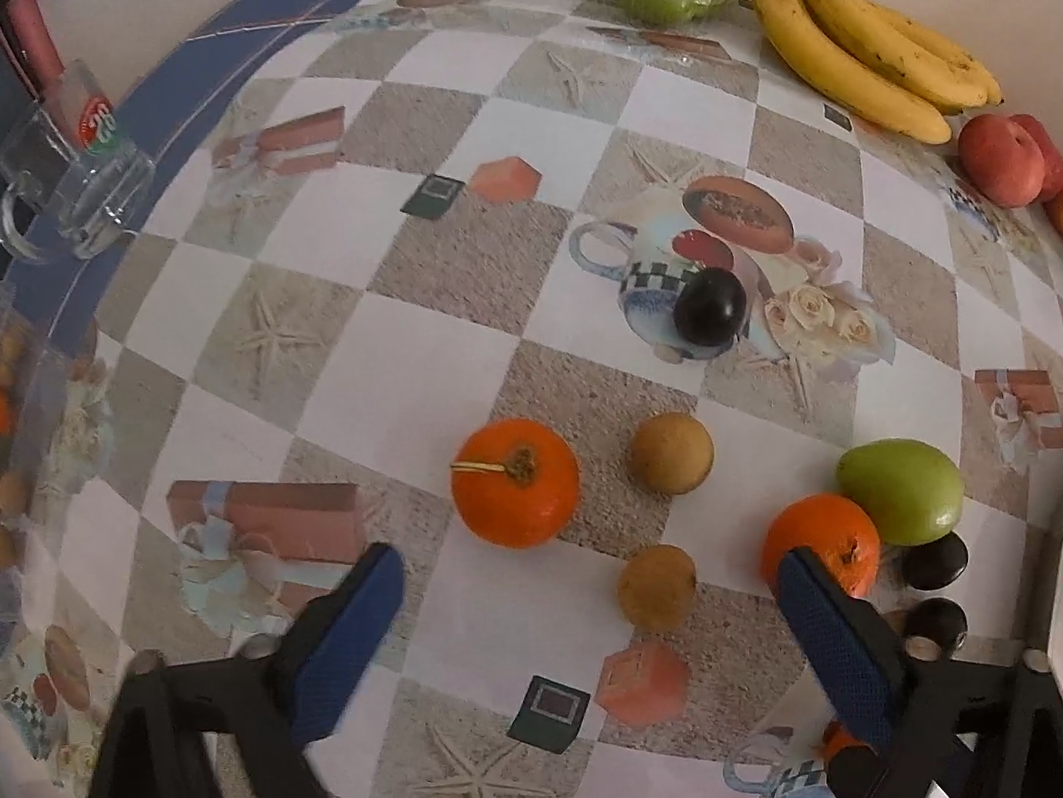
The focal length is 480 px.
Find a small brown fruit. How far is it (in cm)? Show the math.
Pixel: (656, 587)
Opposite edges: (615, 590), (696, 590)
Span in the image = 696 - 615 = 81 px
Real span ≈ 2.3 cm
Distance = focal length · real span / span in the image = 480 · 2.3 / 81 = 13.6 cm
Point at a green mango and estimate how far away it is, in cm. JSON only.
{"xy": [899, 491], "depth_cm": 12.8}
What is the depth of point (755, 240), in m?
0.188
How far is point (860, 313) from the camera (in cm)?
18.3
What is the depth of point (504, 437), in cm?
12.7
